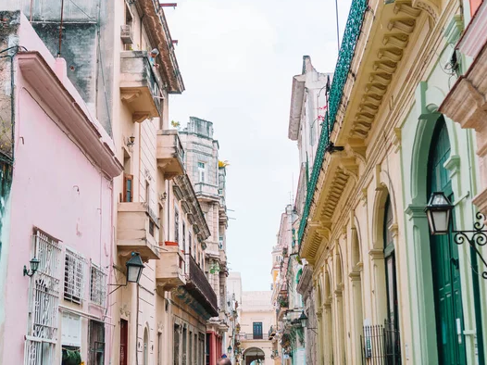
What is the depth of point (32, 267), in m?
9.367
